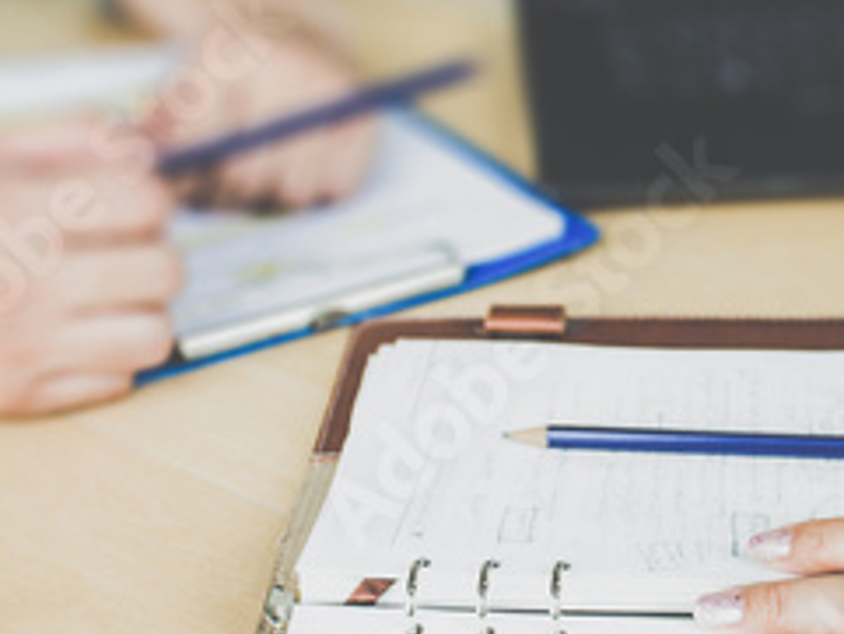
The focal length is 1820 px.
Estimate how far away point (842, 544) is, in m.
0.500
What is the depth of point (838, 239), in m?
0.694
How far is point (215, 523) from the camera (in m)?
0.559
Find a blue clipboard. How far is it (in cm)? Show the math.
Pixel: (436, 292)
Endpoints: (138, 383), (555, 201)
Apparent span = √((555 − 138)² + (383 − 201)²) = 455 px
Real span ≈ 17.2 cm
Distance = focal length × real span / apparent span = 1820 × 17.2 / 455 = 68.8 cm
